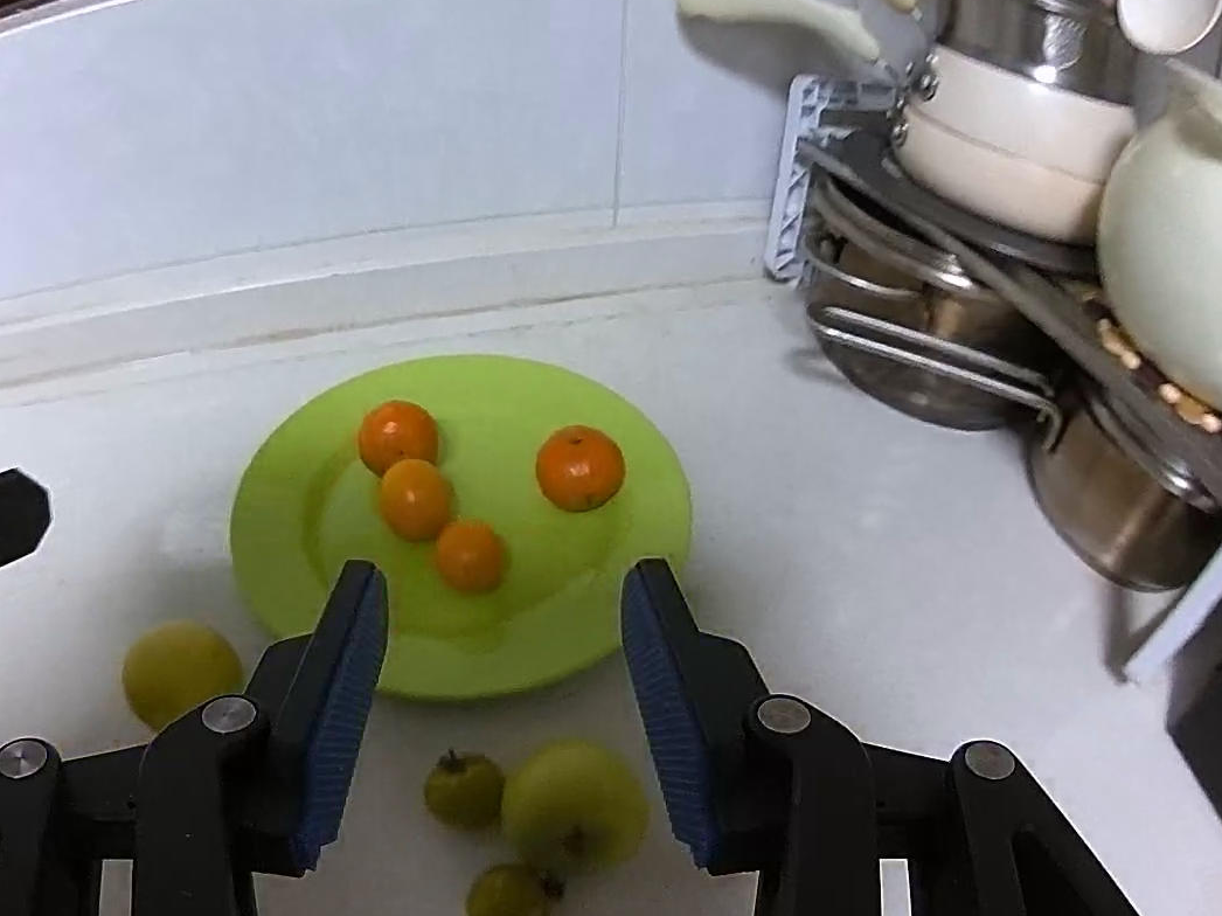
(1) If this photo were flipped left to right, would the small orange at pixel <582, 464> appear to the right or left of the lemon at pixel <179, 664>?
Solution: Left
(2) Dragging the mouse pointer from the small green fruit at pixel <465, 790> to the lemon in this image, which way would it move, left or right?
Solution: Left
(3) Would turning the camera left reduce the error in centring the green plate at pixel <303, 517>?
Solution: Yes
(4) If the small green fruit at pixel <465, 790> and the small orange at pixel <582, 464> were slid sideways until both sat on one line of sight from the camera, which would be hidden behind the other, the small green fruit at pixel <465, 790> or the small orange at pixel <582, 464>?
Solution: The small orange
(5) Suppose the image were accidentally flipped left-to-right. On which side of centre would the green plate at pixel <303, 517> then be, left or right?
Solution: Right
(6) Should a claim that the small orange at pixel <582, 464> takes up more space than the green plate at pixel <303, 517> be corrected?
Solution: Yes
